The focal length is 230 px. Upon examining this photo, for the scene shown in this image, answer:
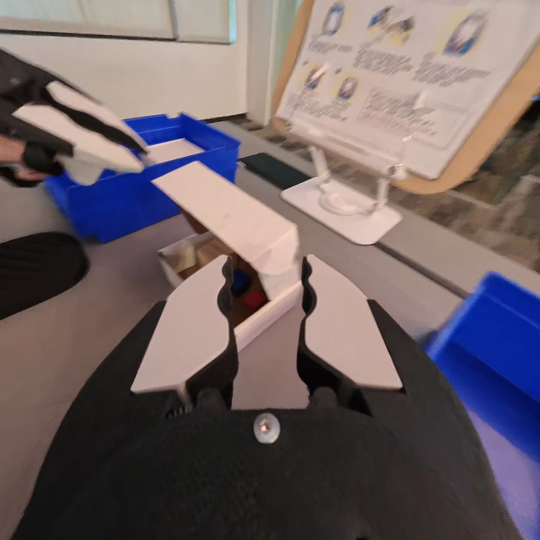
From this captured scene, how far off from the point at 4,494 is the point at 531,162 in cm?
430.6

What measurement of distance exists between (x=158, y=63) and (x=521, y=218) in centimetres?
375.9

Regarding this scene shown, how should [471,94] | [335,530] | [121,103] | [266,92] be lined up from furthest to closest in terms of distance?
[266,92], [121,103], [471,94], [335,530]

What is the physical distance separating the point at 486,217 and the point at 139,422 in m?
2.75

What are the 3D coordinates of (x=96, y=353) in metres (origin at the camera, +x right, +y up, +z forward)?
(-0.189, -0.092, 0.248)

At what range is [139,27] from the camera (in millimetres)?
2104

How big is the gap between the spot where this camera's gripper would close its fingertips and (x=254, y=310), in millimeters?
164

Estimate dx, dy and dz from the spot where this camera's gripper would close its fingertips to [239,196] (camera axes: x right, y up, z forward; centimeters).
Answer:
(-2.7, 6.2, 6.5)

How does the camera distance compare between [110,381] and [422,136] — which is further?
[422,136]

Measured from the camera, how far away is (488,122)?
25.3cm

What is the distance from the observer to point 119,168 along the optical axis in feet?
0.74

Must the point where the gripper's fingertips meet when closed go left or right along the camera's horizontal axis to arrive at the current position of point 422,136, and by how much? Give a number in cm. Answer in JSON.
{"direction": "right", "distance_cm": 19.5}

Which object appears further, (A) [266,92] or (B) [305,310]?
(A) [266,92]

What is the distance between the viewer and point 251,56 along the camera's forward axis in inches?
111.83

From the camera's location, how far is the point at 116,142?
0.827 ft

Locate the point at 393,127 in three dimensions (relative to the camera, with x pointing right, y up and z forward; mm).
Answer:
(166, 192, 305)

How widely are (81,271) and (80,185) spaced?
0.372ft

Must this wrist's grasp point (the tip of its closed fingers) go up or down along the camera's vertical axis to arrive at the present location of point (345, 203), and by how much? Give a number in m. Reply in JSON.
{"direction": "up", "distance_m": 0.136}

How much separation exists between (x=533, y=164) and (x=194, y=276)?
14.897ft

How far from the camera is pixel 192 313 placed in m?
0.09

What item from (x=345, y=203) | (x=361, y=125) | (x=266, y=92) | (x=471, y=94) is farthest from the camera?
(x=266, y=92)

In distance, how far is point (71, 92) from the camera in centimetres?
22.5

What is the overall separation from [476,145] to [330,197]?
0.26m

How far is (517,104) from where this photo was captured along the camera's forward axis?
0.24m

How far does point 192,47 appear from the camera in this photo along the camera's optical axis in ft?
7.97

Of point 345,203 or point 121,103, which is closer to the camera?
point 345,203

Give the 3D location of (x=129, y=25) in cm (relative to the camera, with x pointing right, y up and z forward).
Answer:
(-127.5, 222.0, 205.7)
